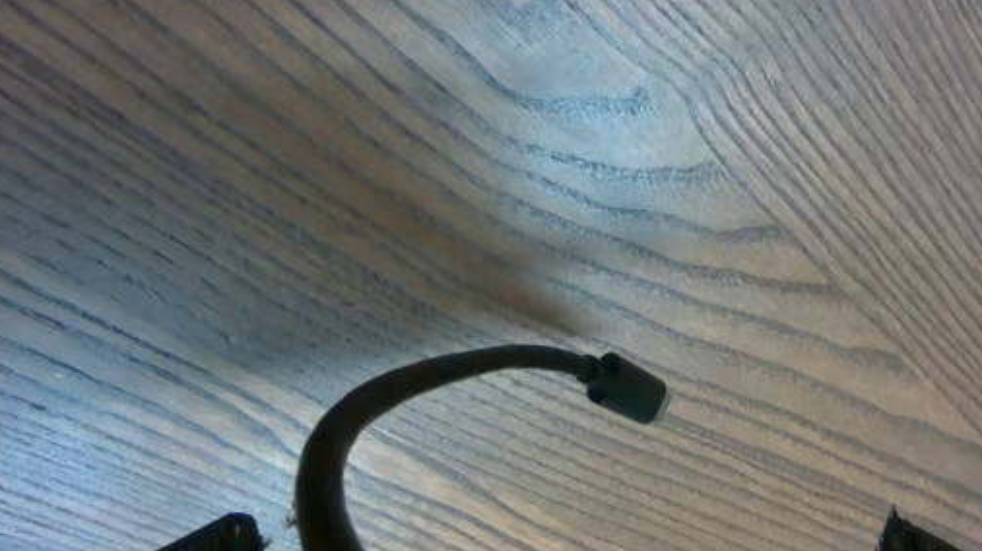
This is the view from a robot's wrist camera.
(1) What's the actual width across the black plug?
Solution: 0.7 inches
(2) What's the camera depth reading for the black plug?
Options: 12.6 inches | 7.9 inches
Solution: 7.9 inches
